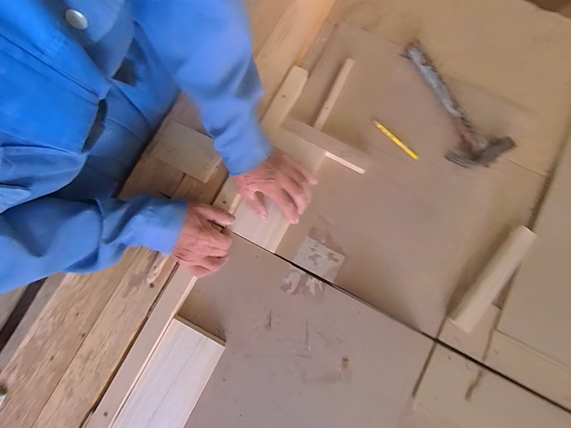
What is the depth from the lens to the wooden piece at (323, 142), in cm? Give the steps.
Opposite edges: (283, 123), (368, 166)
Physical size across the line of sight ≈ 18.8 cm
Size in pixels = √((368 - 283)² + (166 - 123)²) = 95 px
Focal length ≈ 260 px
Depth = focal length · physical size / size in pixels = 260 · 18.8 / 95 = 51.5 cm
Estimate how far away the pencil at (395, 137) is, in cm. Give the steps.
Opposite edges: (372, 120), (418, 159)
Physical size across the line of sight ≈ 12.1 cm
Size in pixels = √((418 - 372)² + (159 - 120)²) = 60 px
Depth = focal length · physical size / size in pixels = 260 · 12.1 / 60 = 52.4 cm
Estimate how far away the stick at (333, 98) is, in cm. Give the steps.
Opposite edges: (351, 58), (316, 129)
Physical size across the line of sight ≈ 15.9 cm
Size in pixels = √((351 - 316)² + (129 - 58)²) = 79 px
Depth = focal length · physical size / size in pixels = 260 · 15.9 / 79 = 52.3 cm
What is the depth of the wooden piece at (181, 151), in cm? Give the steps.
Opposite edges: (158, 136), (218, 166)
Physical size across the line of sight ≈ 12.6 cm
Size in pixels = √((218 - 158)² + (166 - 136)²) = 67 px
Depth = focal length · physical size / size in pixels = 260 · 12.6 / 67 = 48.9 cm
